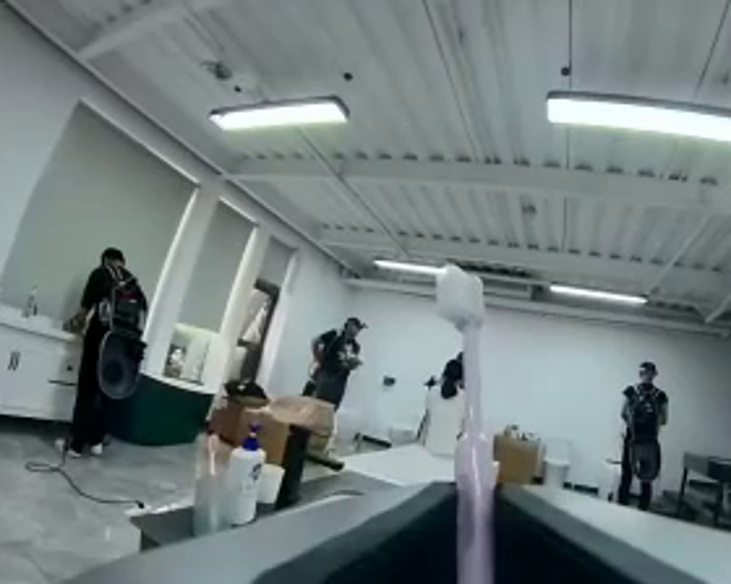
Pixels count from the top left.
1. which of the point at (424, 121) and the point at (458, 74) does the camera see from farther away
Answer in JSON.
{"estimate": "point at (424, 121)"}
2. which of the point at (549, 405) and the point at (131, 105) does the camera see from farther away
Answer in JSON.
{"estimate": "point at (549, 405)"}
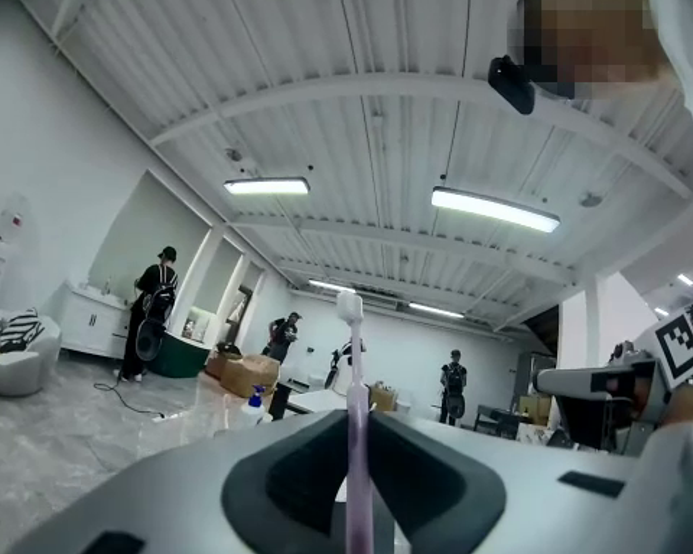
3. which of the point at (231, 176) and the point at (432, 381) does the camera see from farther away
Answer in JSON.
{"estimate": "point at (432, 381)"}
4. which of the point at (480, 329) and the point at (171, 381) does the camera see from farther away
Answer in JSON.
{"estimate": "point at (480, 329)"}
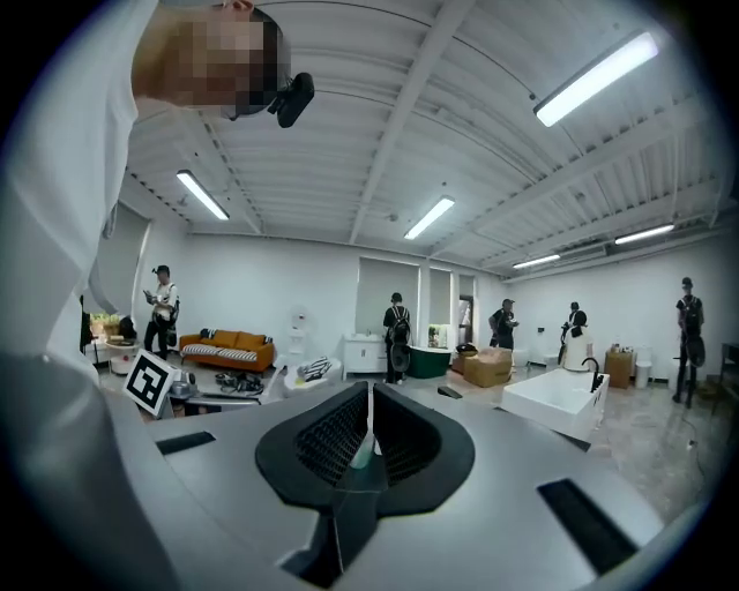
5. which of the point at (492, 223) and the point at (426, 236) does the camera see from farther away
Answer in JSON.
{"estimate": "point at (426, 236)"}
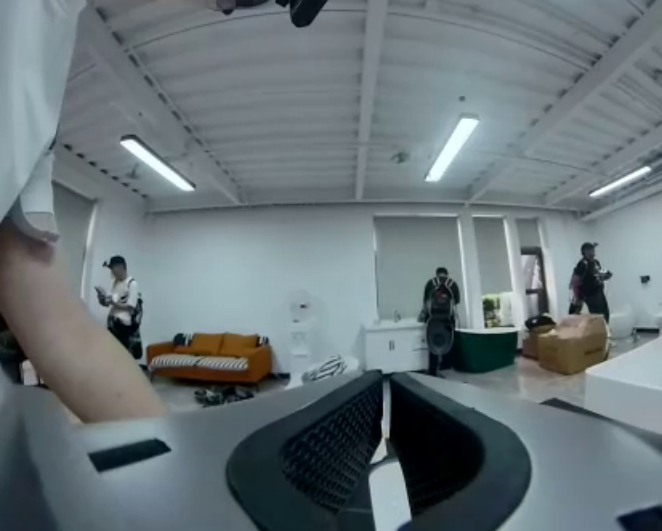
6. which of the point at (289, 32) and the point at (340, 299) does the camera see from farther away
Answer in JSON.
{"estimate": "point at (340, 299)"}
